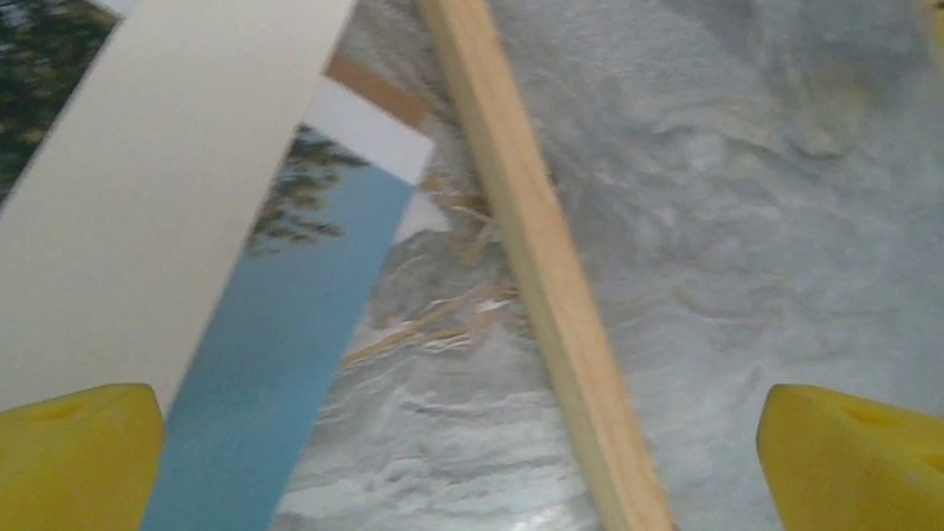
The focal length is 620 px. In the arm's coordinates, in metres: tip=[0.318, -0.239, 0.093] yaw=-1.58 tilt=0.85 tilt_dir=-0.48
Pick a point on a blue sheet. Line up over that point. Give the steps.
Blue sheet: pixel (263, 400)
Spot straight below the gripper: (326, 399)
Error right in the image ~ -0.016 m
Error up in the image ~ 0.000 m
Image right, in the arm's axes = (cos(yaw), sin(yaw)) = (cos(-1.58), sin(-1.58)) = (-0.009, -1.000)
Image up, in the arm's axes = (-sin(yaw), cos(yaw)) = (1.000, -0.009)
Move = error right * image right + error up * image up = -0.016 * (-0.009, -1.000) + 0.000 * (1.000, -0.009) = (0.000, 0.016) m
Target = tip + move = (0.318, -0.239) + (0.000, 0.016) = (0.318, -0.223) m
Length of the move = sqrt(0.000**2 + 0.016**2) = 0.016 m
Lined up before the move (within 0.02 m)? 0.016 < 0.02, so yes
